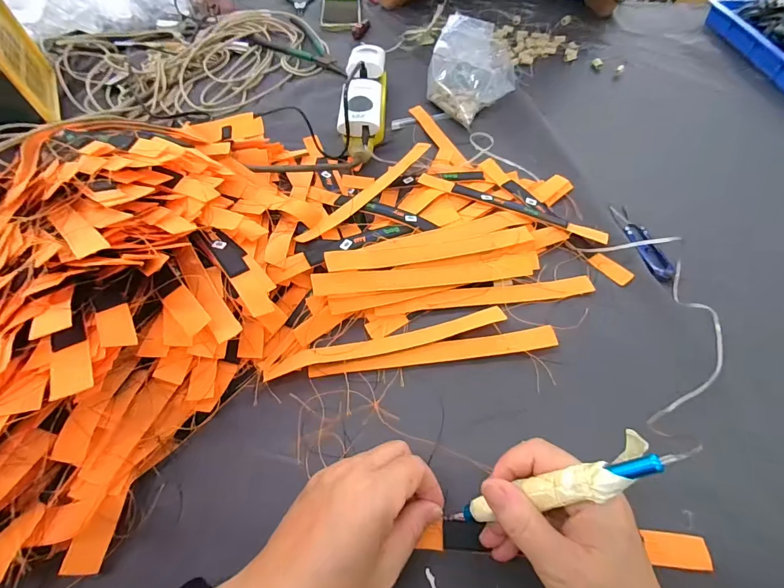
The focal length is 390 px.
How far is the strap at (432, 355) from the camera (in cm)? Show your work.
Edges: (308, 374), (556, 336)
True size parallel to the image plane ~ 22.6 cm
Size in the image = sqrt((556 - 308)**2 + (374 - 336)**2) = 251 px
Distance = focal length * true size / size in the image = 390 * 22.6 / 251 = 35.1 cm
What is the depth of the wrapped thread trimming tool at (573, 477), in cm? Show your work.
Edges: (445, 519), (700, 447)
True size parallel to the image plane ~ 15.5 cm
Size in the image = sqrt((700 - 445)**2 + (519 - 447)**2) = 265 px
Distance = focal length * true size / size in the image = 390 * 15.5 / 265 = 22.8 cm
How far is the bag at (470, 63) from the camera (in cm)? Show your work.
Edges: (466, 15), (466, 128)
True size parallel to the image plane ~ 16.3 cm
Size in the image = 128 - 15 = 113 px
Distance = focal length * true size / size in the image = 390 * 16.3 / 113 = 56.3 cm
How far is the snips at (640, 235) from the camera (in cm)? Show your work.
Edges: (611, 206), (670, 284)
True size parallel to the image plane ~ 11.2 cm
Size in the image = sqrt((670 - 611)**2 + (284 - 206)**2) = 98 px
Distance = focal length * true size / size in the image = 390 * 11.2 / 98 = 44.6 cm
